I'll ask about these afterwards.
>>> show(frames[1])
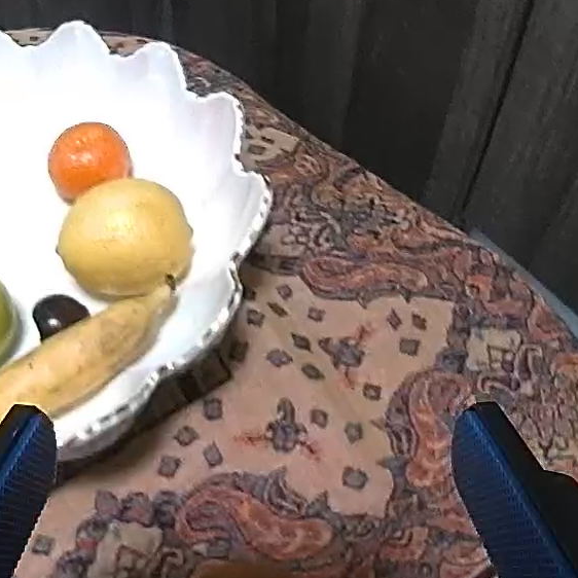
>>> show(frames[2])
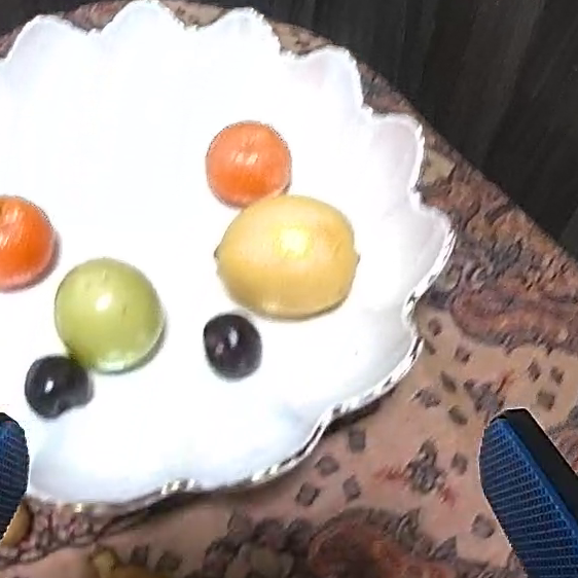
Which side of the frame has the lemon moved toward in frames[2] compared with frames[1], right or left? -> Right
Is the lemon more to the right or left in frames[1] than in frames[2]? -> Left
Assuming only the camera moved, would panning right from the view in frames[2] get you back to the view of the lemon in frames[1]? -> Yes
